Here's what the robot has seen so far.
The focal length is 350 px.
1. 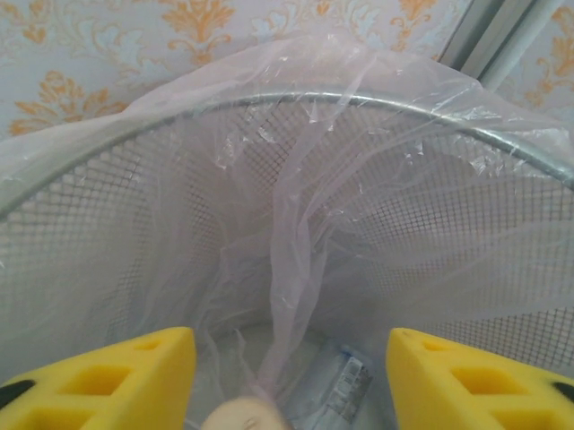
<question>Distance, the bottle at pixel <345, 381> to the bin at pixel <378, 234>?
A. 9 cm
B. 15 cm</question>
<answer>B</answer>
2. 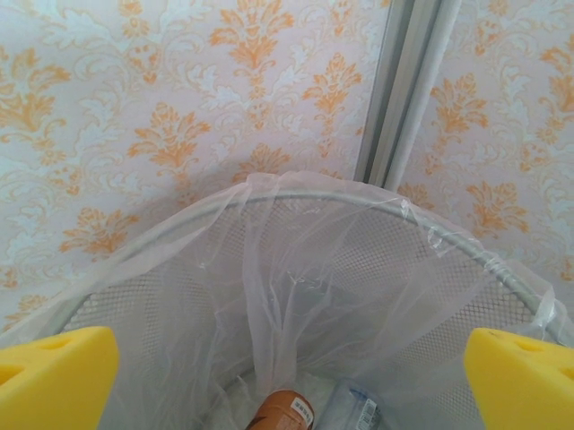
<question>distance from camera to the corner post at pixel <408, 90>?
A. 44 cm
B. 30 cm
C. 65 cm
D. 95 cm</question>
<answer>B</answer>
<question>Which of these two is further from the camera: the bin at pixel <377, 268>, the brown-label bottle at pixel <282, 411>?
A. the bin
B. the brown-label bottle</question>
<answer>B</answer>
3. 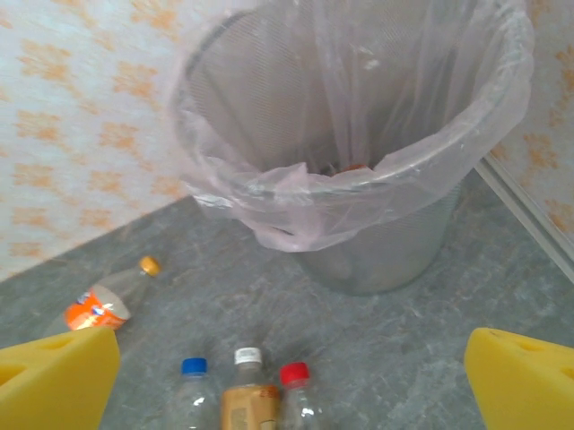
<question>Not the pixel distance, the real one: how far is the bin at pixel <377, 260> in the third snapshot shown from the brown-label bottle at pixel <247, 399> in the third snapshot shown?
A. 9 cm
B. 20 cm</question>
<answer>B</answer>
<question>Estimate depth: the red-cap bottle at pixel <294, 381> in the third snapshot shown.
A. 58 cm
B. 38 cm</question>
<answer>B</answer>
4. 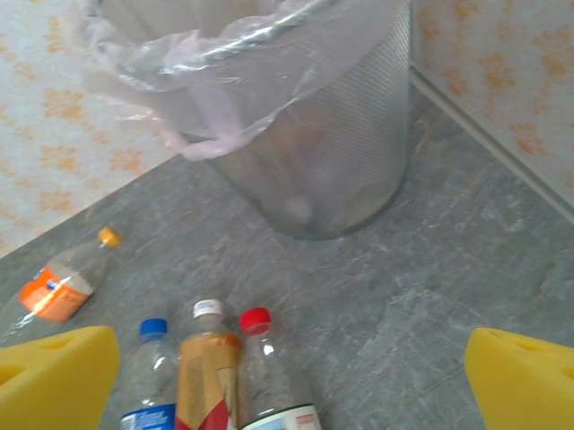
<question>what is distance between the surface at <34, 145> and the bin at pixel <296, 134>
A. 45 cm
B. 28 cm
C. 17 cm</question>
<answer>A</answer>
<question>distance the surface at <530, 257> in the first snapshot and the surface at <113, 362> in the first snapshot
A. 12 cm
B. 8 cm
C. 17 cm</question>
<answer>C</answer>
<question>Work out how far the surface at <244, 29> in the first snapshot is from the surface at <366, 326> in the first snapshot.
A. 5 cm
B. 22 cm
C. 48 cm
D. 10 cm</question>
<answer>B</answer>
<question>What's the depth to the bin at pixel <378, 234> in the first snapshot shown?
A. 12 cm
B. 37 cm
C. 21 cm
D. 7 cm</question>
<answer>C</answer>
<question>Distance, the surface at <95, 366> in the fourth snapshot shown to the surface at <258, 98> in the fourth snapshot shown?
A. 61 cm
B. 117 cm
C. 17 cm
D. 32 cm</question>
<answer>C</answer>
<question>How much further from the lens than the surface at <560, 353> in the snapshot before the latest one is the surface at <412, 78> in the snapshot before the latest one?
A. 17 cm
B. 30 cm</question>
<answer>B</answer>
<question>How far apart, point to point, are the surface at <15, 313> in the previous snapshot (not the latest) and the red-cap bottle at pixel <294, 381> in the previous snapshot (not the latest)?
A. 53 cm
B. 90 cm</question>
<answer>A</answer>
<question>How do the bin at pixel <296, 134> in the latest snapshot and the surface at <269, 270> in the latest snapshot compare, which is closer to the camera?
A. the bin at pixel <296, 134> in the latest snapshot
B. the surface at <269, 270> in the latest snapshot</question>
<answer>A</answer>
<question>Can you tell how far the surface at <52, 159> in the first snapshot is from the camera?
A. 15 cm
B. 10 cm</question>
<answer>B</answer>
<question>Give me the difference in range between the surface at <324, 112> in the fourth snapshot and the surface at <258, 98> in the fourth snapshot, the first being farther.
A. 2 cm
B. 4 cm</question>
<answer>B</answer>
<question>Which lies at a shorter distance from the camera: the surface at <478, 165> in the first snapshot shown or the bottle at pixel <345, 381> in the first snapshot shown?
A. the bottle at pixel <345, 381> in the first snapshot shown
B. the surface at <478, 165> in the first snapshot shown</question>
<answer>B</answer>
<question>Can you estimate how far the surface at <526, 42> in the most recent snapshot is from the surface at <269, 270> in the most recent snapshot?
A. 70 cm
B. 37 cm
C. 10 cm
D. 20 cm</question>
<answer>B</answer>
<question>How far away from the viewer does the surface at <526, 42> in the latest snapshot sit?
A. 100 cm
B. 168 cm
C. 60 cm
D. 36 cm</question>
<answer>D</answer>
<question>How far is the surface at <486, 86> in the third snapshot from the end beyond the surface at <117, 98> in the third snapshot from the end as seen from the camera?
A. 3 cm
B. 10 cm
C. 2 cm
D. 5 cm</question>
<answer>D</answer>
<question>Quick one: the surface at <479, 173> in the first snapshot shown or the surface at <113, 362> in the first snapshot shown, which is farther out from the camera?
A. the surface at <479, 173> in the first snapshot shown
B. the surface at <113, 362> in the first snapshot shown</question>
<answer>A</answer>
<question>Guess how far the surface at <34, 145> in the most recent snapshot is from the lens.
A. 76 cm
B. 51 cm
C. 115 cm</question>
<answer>B</answer>
